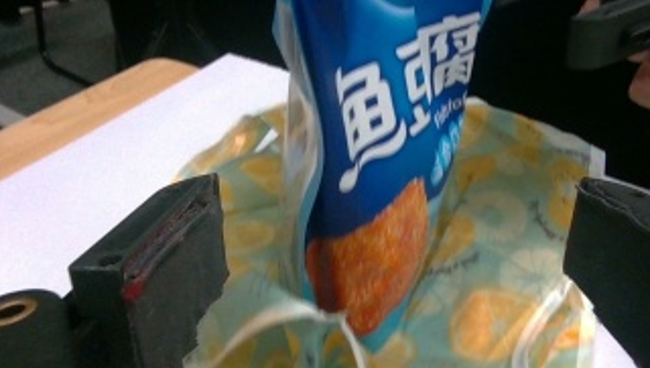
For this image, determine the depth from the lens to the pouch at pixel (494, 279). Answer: Roughly 0.245 meters.
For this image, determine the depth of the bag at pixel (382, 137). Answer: Roughly 0.163 meters.
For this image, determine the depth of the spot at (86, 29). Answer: Roughly 1.986 meters.
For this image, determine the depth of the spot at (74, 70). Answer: Roughly 1.702 meters.
